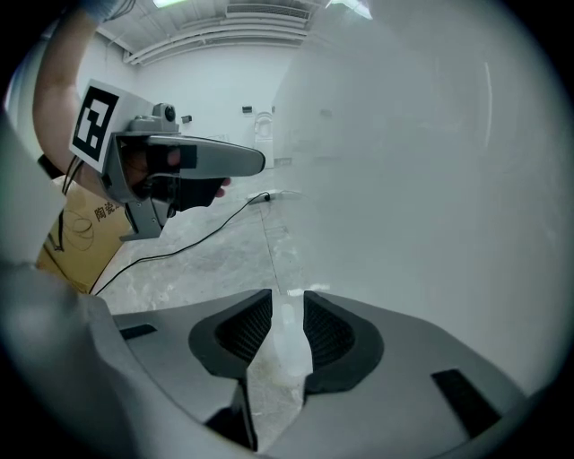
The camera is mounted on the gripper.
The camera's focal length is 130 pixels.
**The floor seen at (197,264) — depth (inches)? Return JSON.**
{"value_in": 17.1}

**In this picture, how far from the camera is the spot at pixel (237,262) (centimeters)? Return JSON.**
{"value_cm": 45.7}

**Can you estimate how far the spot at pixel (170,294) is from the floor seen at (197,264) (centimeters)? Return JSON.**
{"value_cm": 13.9}

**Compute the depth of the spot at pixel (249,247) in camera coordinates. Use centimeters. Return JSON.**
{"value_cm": 51.9}

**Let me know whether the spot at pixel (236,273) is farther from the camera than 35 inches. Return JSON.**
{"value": false}

